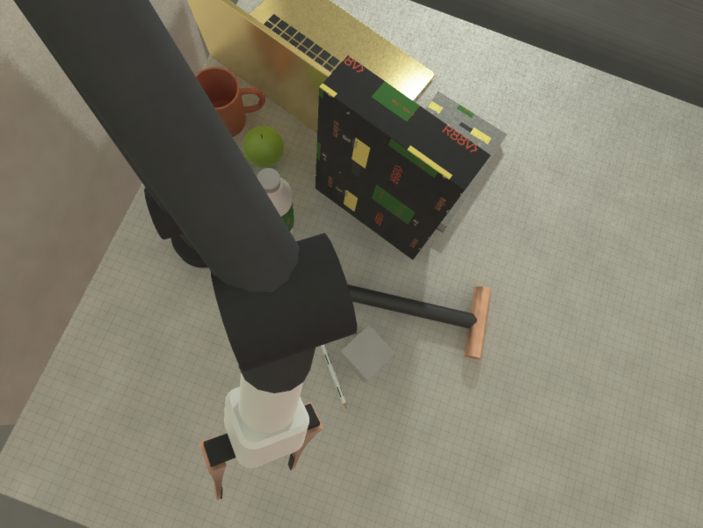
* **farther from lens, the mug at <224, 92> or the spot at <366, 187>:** the mug at <224, 92>
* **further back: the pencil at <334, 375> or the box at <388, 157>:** the pencil
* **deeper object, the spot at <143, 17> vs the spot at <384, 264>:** the spot at <384, 264>
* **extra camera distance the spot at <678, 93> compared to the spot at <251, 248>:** 0.71 m
